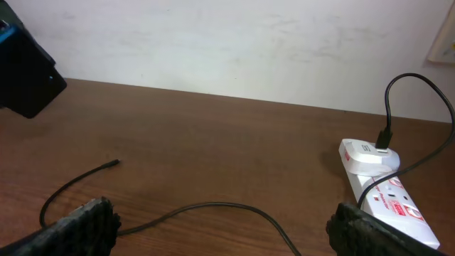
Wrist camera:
Q: how far is the white adapter at (366, 153) off the gripper centerline, left or right?
(1) left 7.9 inches (2) right 7.9 inches
A: 2
Q: gripper pushed 16 inches where it points... still short of the white adapter at (366, 153)?
(1) Yes (2) No
A: 2
